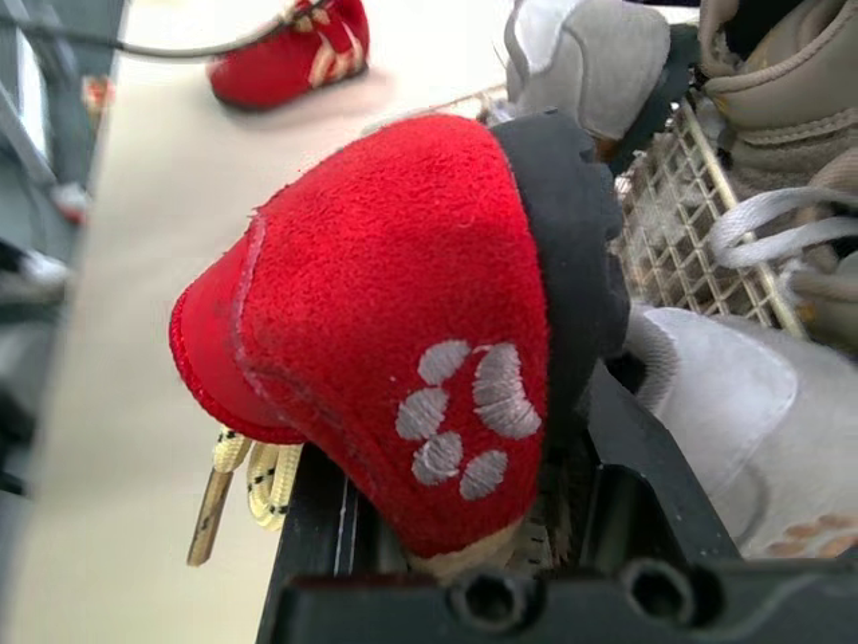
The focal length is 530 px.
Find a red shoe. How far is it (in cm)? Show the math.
Pixel: (323, 50)
Edges: (214, 89), (367, 28)
Apparent span = √((367 − 214)² + (89 − 28)²) = 165 px
Actual span ≈ 14.8 cm
Distance from the camera = focal length × actual span / apparent span = 530 × 14.8 / 165 = 47.5 cm
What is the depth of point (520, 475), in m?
0.063
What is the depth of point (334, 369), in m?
0.055
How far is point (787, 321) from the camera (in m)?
0.147
